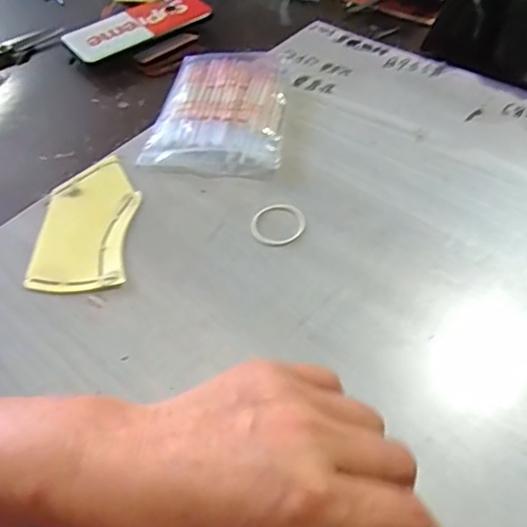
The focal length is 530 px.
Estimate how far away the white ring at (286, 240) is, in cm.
41.5
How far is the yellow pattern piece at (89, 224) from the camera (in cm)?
42.0
